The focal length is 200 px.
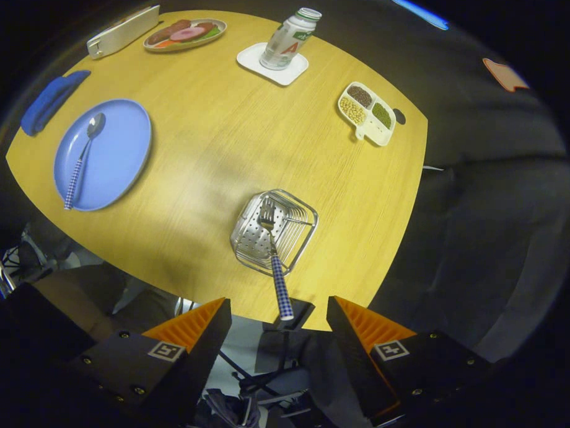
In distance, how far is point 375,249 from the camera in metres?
0.40

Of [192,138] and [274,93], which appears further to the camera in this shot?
[274,93]

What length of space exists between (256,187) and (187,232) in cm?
13.5

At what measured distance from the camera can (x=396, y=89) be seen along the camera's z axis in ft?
1.38

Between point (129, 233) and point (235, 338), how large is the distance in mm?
1171

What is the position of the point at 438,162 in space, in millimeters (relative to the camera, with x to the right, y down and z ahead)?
(542, -217, 543)

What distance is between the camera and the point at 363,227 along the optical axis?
1.269 feet

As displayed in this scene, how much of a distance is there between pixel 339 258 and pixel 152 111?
463 mm

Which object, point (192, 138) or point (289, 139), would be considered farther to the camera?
point (289, 139)

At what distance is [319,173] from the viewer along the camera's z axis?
1.152ft

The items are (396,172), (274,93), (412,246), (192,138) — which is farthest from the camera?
(412,246)

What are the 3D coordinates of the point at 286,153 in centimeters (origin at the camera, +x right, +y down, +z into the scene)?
(0.3, -11.7, 33.0)

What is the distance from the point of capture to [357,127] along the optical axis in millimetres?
354

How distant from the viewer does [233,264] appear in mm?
310

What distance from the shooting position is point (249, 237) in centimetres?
31.7

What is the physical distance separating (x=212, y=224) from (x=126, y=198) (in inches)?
6.09

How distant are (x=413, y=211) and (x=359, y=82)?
1.390 feet

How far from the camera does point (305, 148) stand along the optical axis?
0.34m

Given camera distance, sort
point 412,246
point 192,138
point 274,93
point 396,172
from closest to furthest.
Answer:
point 192,138 → point 274,93 → point 396,172 → point 412,246

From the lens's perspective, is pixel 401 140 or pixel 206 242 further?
pixel 401 140

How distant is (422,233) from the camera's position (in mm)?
486

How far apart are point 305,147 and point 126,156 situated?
0.994ft

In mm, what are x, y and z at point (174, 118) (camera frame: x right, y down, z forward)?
(-180, -182, 263)
